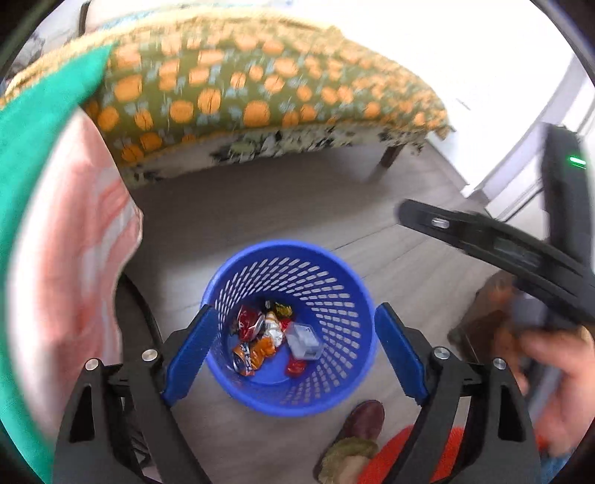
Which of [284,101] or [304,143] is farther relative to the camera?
[304,143]

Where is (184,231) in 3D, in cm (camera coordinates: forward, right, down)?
(58.1, -31.5, -5.3)

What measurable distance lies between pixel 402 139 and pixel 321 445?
1.09m

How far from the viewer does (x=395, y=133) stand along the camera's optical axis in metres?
0.74

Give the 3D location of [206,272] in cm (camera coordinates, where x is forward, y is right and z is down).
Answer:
(54.5, -23.1, 5.8)

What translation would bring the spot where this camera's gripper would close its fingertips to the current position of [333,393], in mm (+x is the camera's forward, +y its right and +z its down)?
(141, 50, 166)

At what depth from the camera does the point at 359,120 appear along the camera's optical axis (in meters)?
0.47

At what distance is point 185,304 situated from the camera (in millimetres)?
490

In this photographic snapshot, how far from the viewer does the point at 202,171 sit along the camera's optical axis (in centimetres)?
70.4

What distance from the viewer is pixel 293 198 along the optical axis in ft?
2.45

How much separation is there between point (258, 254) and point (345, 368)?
0.742ft

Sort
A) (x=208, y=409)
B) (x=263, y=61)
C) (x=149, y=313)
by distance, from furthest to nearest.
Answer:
(x=149, y=313) > (x=208, y=409) > (x=263, y=61)

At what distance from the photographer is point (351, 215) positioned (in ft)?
2.57

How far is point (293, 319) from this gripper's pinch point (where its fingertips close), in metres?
0.39

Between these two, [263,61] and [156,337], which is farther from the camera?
[156,337]

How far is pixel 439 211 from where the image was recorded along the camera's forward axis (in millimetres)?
116

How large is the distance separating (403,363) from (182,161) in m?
0.54

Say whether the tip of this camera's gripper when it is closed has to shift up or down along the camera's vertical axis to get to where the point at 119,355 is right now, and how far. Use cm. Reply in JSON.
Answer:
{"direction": "down", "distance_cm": 9.2}

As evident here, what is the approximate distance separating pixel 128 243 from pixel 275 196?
50.0cm

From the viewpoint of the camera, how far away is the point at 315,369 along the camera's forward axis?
0.42m

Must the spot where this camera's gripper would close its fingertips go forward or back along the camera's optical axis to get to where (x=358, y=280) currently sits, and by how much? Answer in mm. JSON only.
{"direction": "forward", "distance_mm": 214}

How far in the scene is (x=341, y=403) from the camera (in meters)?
0.47

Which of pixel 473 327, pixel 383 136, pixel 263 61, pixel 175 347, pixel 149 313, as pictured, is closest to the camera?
pixel 175 347

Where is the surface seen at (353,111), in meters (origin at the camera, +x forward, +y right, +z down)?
(0.438, 0.127, -0.313)

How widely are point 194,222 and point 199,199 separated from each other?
0.284 feet

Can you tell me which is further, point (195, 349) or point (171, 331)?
point (171, 331)

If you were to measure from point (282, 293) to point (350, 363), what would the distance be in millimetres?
219
